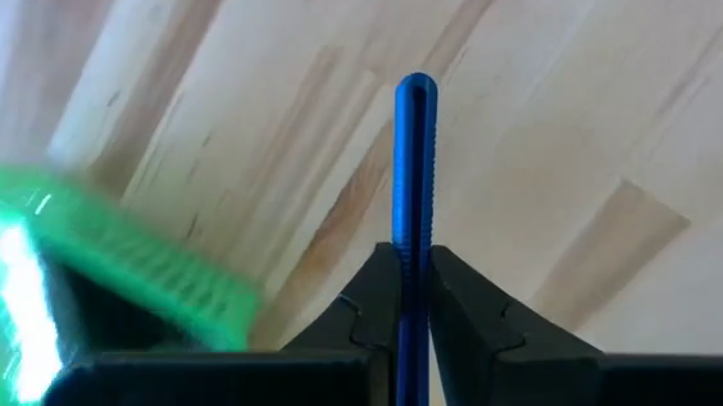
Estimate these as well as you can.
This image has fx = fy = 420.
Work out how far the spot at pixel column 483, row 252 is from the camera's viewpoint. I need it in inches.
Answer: 7.0 in.
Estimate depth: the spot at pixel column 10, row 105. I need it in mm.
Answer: 202 mm.
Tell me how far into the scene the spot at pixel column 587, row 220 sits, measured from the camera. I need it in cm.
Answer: 16.9 cm.
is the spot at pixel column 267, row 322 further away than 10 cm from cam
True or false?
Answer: True.
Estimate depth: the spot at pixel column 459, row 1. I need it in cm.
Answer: 16.3 cm.
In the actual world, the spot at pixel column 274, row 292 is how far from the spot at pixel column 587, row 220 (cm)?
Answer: 14.1 cm.
